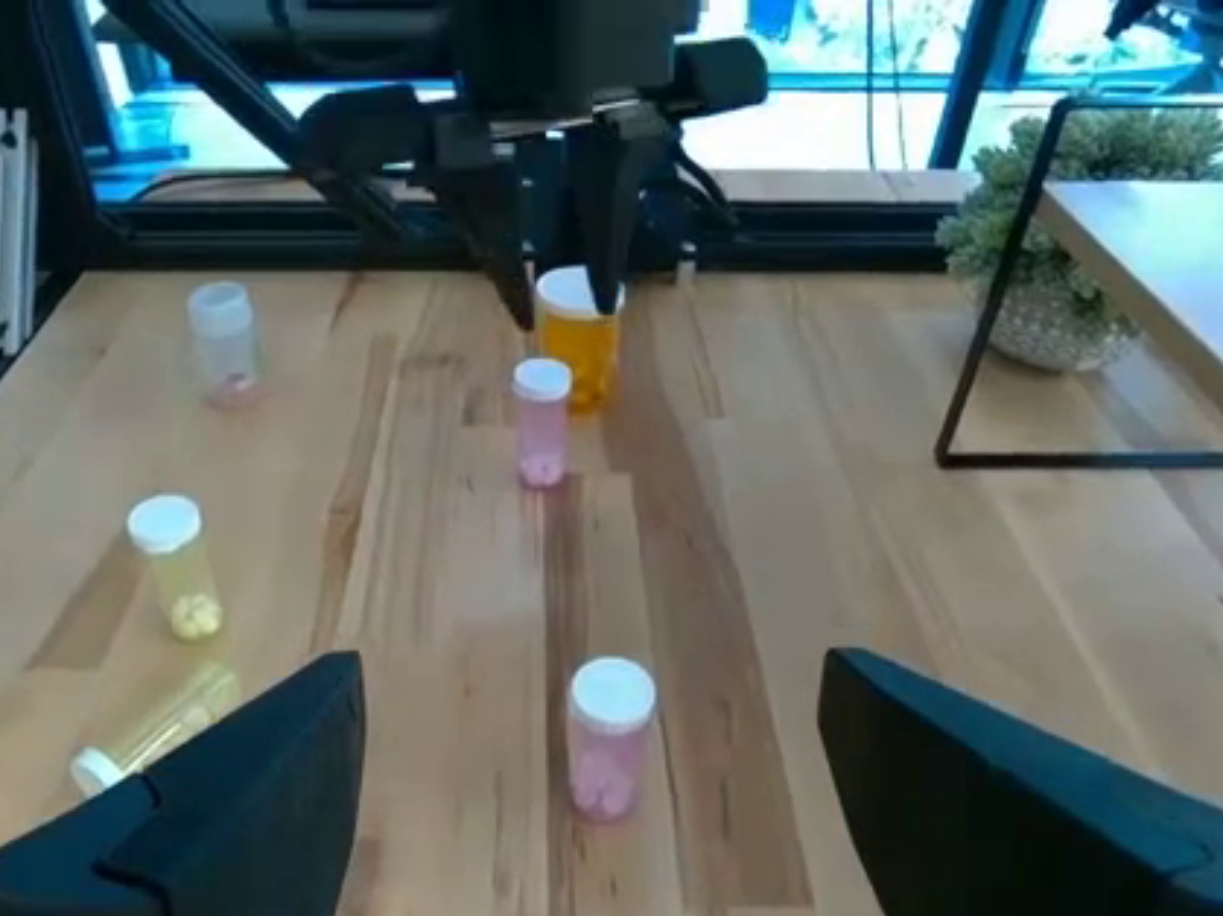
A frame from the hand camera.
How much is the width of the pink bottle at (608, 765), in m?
about 0.026 m
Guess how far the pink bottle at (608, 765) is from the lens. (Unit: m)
about 0.311 m
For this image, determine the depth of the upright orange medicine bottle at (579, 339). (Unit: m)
about 0.492 m
